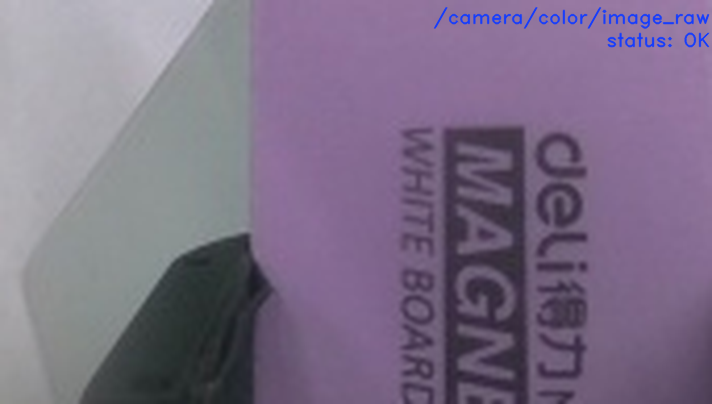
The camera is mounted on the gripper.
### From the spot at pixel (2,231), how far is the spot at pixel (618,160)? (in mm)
roughly 197 millimeters

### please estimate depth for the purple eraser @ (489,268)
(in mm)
roughly 89 millimeters

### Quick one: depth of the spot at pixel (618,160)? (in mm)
roughly 88 millimeters

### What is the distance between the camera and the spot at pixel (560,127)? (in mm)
roughly 89 millimeters

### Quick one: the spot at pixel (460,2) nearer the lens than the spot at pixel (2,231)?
yes

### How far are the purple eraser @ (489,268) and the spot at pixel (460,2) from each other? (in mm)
roughly 27 millimeters

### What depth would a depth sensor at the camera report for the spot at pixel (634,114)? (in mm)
roughly 88 millimeters

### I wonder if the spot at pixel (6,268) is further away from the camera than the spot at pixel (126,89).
no

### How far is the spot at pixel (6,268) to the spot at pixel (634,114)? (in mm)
roughly 192 millimeters

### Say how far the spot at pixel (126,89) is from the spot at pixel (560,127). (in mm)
roughly 223 millimeters

